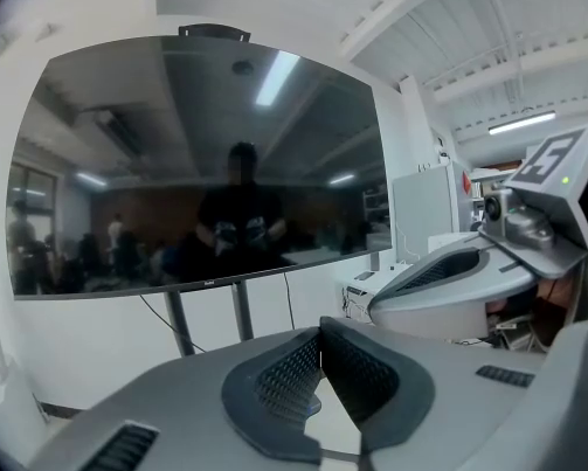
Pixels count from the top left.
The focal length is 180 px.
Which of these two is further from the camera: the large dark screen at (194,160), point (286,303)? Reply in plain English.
point (286,303)

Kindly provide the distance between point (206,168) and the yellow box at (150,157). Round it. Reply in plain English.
The camera can't see the yellow box from here.

